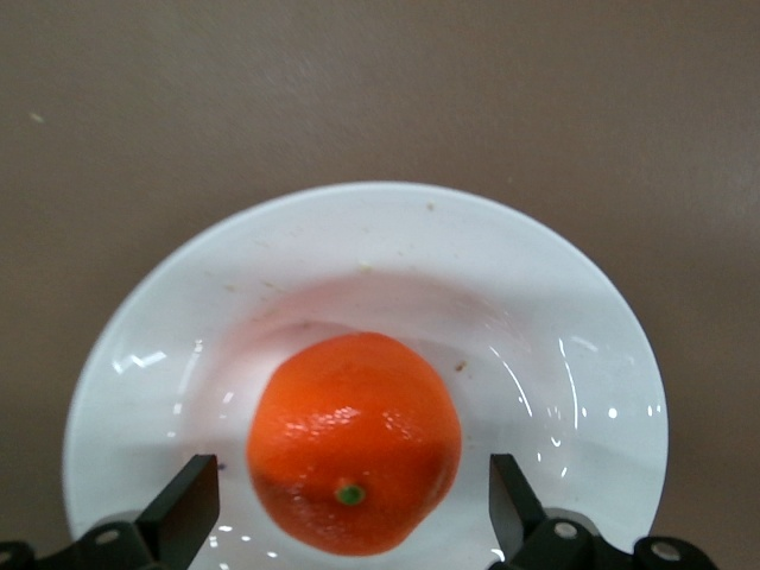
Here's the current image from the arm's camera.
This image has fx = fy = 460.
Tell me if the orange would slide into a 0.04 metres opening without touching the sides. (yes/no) No
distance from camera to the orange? About 0.140 metres.
